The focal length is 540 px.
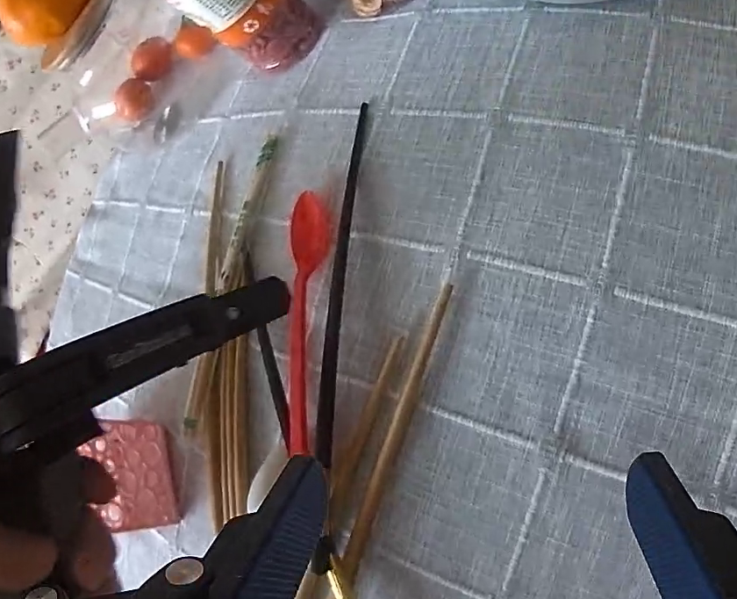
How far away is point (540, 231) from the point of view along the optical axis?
0.744ft

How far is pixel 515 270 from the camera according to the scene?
0.230m

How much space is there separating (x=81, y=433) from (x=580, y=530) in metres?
0.187

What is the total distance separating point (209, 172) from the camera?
14.29 inches

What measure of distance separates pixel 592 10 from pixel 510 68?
2.17 inches

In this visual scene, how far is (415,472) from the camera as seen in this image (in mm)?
236

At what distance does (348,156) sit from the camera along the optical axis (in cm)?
29.5

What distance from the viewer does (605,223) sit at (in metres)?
0.211

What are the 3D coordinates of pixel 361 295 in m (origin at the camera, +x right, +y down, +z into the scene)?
(-0.003, -0.002, 0.271)

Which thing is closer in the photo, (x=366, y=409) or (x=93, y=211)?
(x=366, y=409)

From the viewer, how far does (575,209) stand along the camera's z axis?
0.220 meters

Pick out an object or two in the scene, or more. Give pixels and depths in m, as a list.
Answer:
- red spoon (306, 266): 0.283 m

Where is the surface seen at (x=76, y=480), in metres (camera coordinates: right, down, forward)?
(-0.105, 0.060, 0.162)

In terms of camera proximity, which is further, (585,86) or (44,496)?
(585,86)

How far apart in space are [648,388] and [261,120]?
0.286 m

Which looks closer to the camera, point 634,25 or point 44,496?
point 44,496

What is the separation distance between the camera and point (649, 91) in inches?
8.29

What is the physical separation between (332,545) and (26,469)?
158 mm
